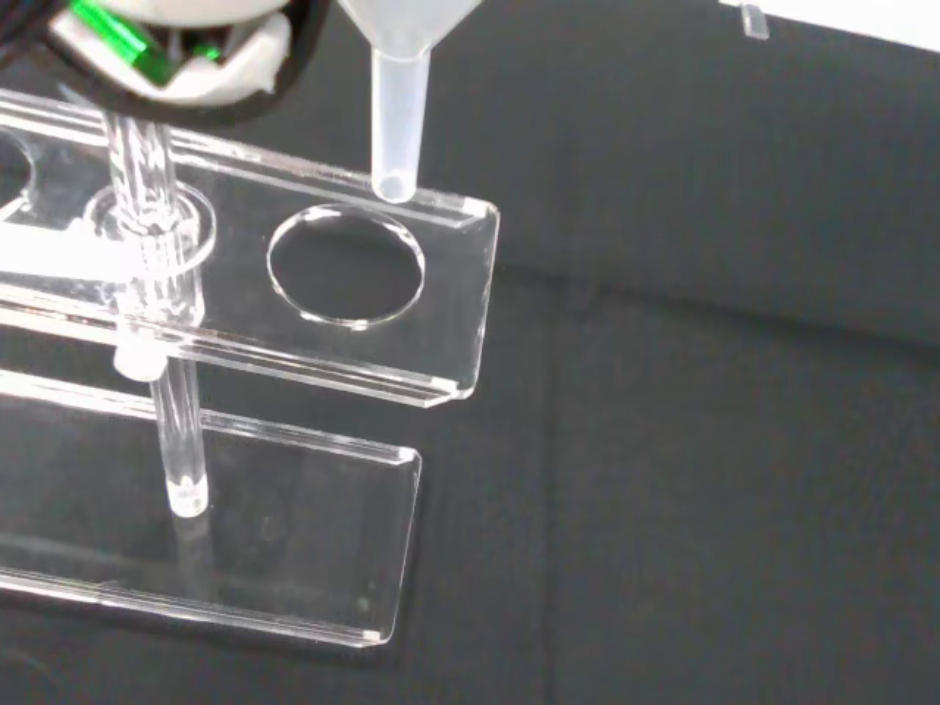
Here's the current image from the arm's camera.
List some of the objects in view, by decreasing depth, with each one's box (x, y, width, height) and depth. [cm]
- clear acrylic rack: [0, 91, 499, 557], 25.3 cm
- clear glass tube: [104, 113, 103, 404], 25.0 cm

